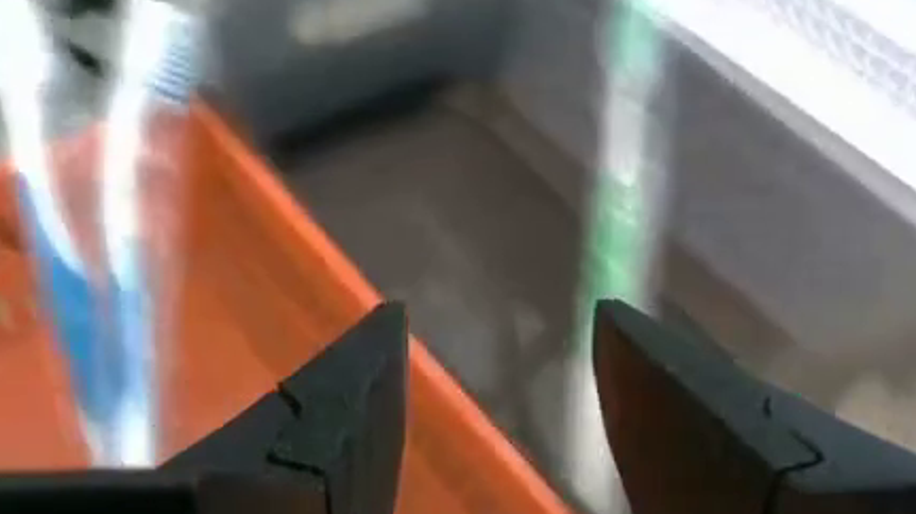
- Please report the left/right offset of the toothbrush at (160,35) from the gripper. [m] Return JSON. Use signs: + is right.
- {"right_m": -0.080}
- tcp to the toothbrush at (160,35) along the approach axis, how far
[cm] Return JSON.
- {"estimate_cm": 8.2}
